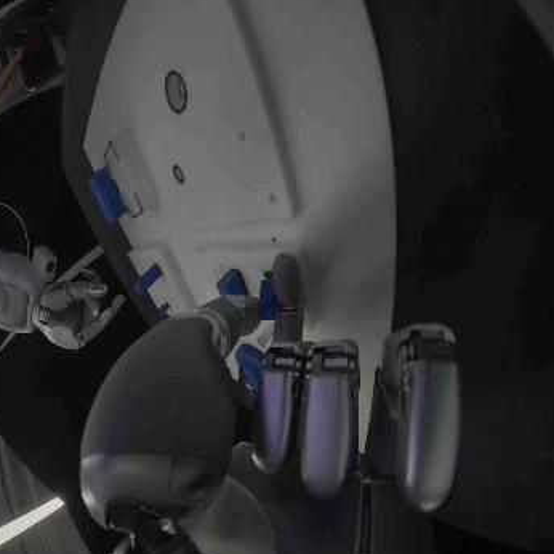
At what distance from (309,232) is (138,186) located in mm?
170

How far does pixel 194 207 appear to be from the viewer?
0.159 m

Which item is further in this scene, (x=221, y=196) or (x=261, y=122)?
(x=221, y=196)

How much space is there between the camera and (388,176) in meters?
0.087

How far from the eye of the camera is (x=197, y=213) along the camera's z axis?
0.160 metres

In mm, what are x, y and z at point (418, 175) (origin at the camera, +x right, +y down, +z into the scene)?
(62, -37, 83)

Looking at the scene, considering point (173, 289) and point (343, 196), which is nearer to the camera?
point (343, 196)

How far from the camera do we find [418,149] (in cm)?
7.8

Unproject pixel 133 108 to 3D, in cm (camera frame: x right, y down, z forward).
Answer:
(-12.2, -12.8, 14.9)

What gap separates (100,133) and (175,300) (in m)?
0.215

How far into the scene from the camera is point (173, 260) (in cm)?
24.6

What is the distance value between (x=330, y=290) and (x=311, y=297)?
13mm

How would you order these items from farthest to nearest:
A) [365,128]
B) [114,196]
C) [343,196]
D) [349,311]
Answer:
[114,196], [349,311], [343,196], [365,128]

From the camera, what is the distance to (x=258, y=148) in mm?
104

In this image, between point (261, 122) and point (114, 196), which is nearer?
point (261, 122)

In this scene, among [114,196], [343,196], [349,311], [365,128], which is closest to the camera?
[365,128]

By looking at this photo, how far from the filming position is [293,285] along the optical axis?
0.409 ft

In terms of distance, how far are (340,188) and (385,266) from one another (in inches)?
1.53

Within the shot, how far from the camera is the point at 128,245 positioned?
0.369 m

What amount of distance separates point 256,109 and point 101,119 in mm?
235

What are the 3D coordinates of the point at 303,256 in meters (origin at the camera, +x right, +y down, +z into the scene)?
(0.016, -0.010, 0.129)

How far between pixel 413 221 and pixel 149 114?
17.9 cm

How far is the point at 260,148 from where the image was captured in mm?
104
